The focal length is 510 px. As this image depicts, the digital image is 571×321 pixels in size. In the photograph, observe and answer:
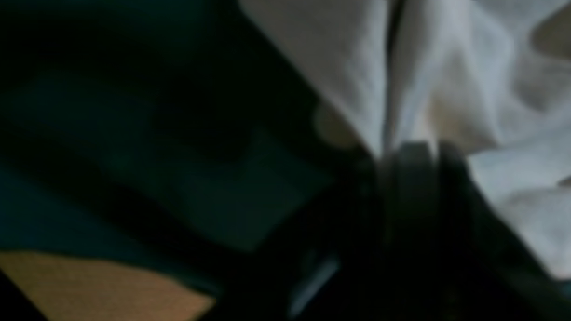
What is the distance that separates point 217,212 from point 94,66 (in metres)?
0.052

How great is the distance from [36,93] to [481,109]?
0.133 metres

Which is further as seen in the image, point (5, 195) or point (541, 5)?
point (541, 5)

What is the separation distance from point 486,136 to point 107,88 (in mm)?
122

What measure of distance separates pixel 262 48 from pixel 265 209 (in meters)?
0.051

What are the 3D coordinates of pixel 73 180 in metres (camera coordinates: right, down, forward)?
(-0.056, 0.007, 0.156)

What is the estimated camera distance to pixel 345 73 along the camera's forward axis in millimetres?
144

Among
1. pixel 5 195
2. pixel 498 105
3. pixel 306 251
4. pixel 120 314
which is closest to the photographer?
pixel 306 251

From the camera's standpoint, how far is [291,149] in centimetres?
17.0

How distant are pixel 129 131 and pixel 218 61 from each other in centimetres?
3.3

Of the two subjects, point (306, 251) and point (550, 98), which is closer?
point (306, 251)

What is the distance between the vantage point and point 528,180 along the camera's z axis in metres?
0.185

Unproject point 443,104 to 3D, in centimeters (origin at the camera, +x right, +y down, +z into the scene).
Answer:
(5.2, -1.9, 16.4)

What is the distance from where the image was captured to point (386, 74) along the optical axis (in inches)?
5.90

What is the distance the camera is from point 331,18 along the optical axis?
0.508 ft

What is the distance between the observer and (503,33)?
0.191 metres

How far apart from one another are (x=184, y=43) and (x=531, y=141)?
0.422 feet

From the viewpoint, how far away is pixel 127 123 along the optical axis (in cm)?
16.0

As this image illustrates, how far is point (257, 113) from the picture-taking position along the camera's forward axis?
16.9cm

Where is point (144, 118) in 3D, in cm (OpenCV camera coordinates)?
(-3.9, -1.1, 16.2)

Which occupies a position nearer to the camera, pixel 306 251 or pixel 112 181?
pixel 306 251

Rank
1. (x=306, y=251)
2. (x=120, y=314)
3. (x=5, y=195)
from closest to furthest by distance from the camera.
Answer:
(x=306, y=251) < (x=5, y=195) < (x=120, y=314)

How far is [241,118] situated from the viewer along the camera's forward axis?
0.168 m
